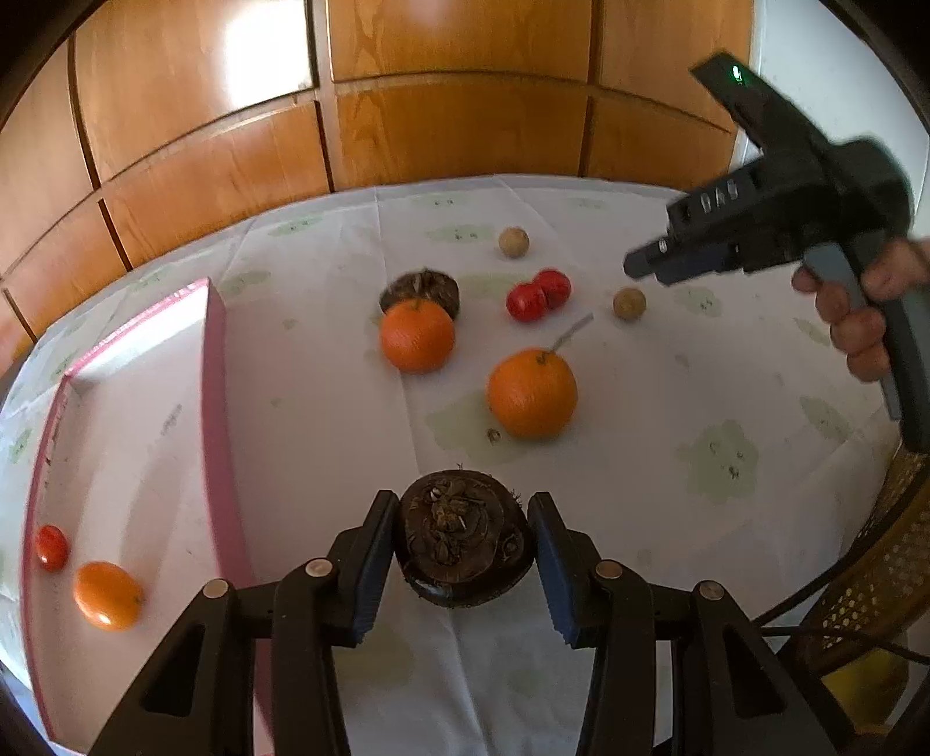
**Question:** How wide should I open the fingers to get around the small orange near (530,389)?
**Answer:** 4.0 cm

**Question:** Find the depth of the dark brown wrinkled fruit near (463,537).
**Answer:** 9.8 cm

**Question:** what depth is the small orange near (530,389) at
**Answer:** 14.7 cm

